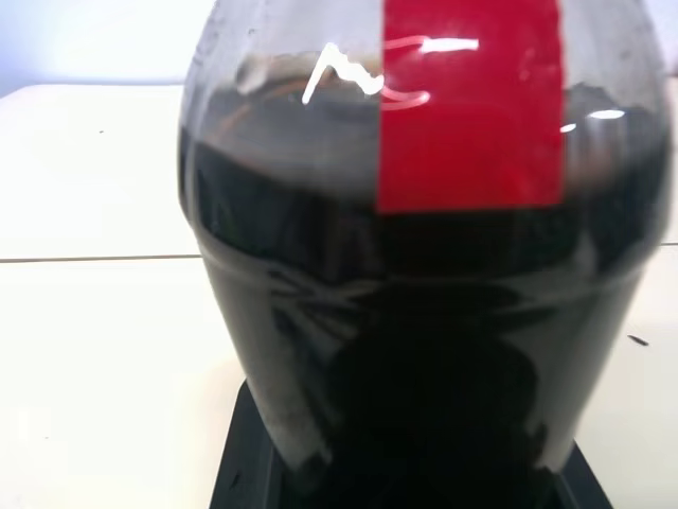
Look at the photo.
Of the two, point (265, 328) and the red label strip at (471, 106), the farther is the red label strip at (471, 106).
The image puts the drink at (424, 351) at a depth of 4 inches.
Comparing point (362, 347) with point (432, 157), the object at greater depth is point (432, 157).
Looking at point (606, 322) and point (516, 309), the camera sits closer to point (516, 309).
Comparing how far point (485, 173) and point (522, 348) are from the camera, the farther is point (485, 173).
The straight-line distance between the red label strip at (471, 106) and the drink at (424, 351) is 4 inches.
